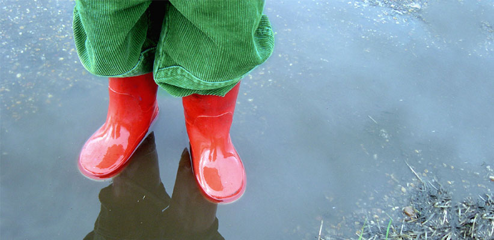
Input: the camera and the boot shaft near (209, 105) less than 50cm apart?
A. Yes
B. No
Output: B. No
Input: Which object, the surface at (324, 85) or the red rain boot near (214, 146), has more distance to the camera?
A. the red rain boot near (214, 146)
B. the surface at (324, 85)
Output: B. the surface at (324, 85)
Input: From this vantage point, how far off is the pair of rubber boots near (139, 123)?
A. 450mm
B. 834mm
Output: B. 834mm
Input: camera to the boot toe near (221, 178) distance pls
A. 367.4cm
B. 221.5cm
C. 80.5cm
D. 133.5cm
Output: C. 80.5cm
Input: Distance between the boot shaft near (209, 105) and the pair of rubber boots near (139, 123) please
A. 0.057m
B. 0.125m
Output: B. 0.125m
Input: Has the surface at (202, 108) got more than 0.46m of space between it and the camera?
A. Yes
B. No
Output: A. Yes
